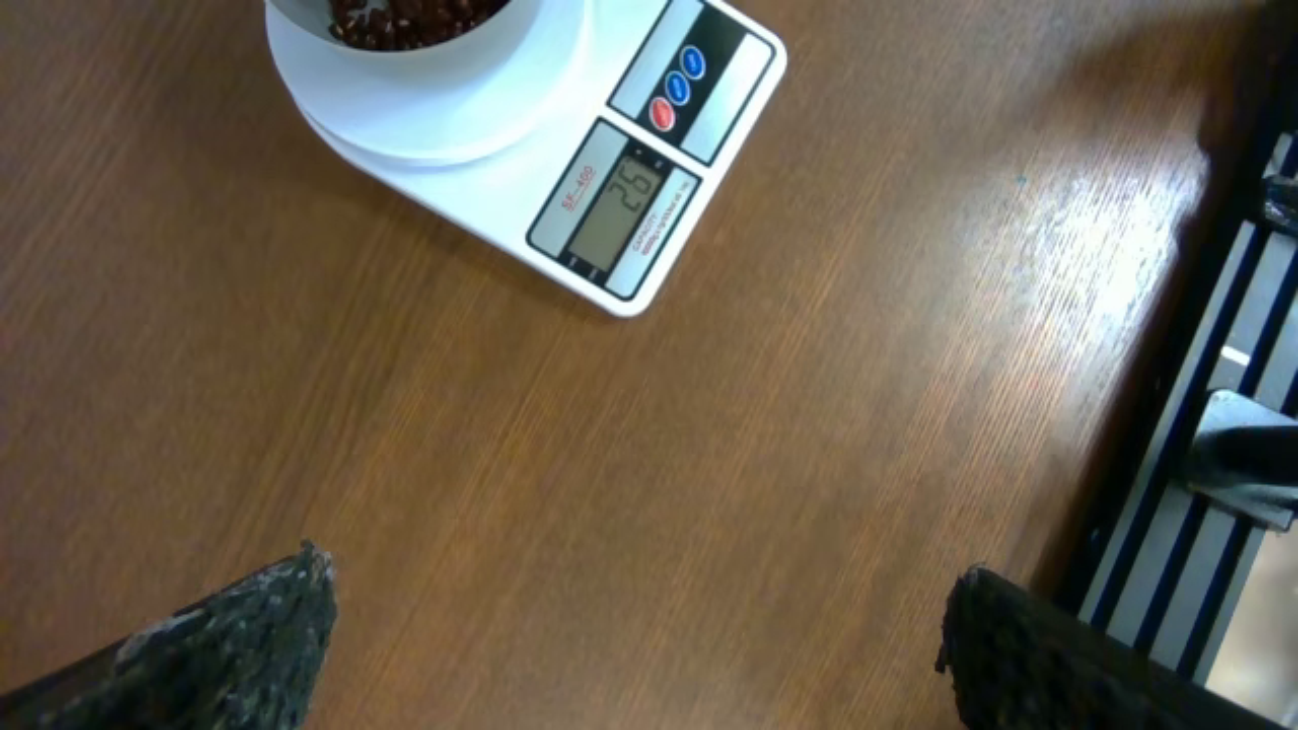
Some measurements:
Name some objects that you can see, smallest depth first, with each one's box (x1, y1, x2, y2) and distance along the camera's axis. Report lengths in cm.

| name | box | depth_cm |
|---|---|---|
| black metal rack | [1055, 43, 1298, 685] | 28.5 |
| white digital kitchen scale | [266, 0, 787, 316] | 29.8 |

